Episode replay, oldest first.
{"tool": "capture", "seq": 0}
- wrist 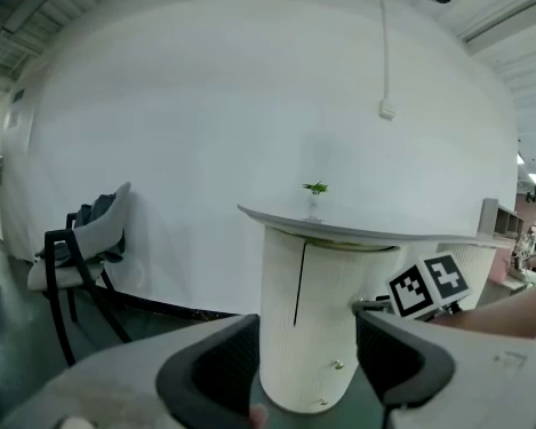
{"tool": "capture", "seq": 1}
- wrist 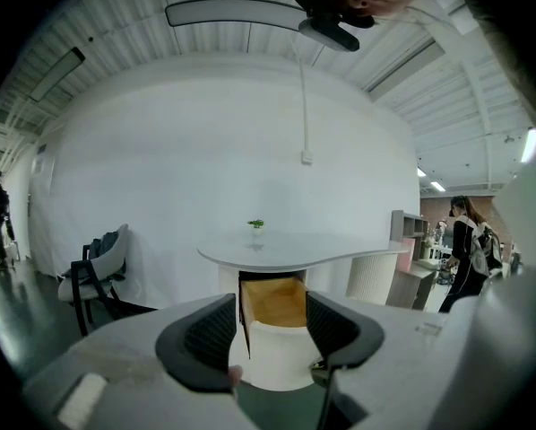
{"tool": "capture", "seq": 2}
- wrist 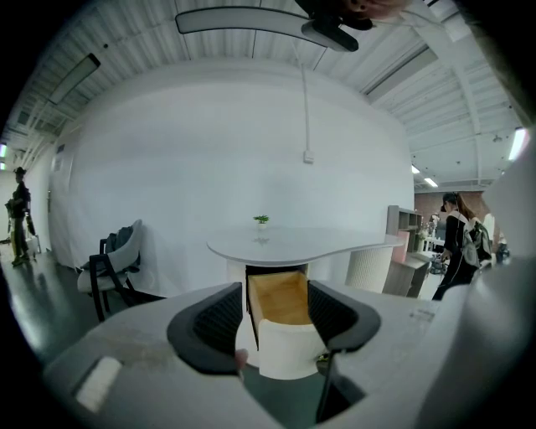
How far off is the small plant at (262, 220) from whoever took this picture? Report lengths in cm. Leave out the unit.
77.4
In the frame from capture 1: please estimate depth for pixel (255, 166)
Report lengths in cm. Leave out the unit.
91.6
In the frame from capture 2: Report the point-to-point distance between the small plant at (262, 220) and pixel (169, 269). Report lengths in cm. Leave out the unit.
85.2
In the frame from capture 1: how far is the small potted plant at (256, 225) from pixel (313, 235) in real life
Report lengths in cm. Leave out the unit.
46.1
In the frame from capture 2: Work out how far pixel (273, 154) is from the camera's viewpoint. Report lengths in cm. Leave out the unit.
91.0
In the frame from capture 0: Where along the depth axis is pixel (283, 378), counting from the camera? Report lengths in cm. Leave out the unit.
43.0
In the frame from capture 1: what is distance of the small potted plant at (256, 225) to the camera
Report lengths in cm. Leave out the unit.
76.8
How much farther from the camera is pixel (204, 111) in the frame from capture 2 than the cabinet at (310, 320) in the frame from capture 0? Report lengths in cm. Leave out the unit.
44.8
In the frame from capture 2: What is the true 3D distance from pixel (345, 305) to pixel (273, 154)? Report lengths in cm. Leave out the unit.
100.2
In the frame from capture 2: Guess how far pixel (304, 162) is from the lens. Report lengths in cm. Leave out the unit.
96.1
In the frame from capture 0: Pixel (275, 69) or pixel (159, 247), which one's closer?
pixel (275, 69)
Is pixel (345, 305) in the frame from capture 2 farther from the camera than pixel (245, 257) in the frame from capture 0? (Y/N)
N.
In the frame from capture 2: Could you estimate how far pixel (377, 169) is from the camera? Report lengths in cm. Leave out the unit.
113.6
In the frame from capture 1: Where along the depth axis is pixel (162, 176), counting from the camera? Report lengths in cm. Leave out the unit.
78.8
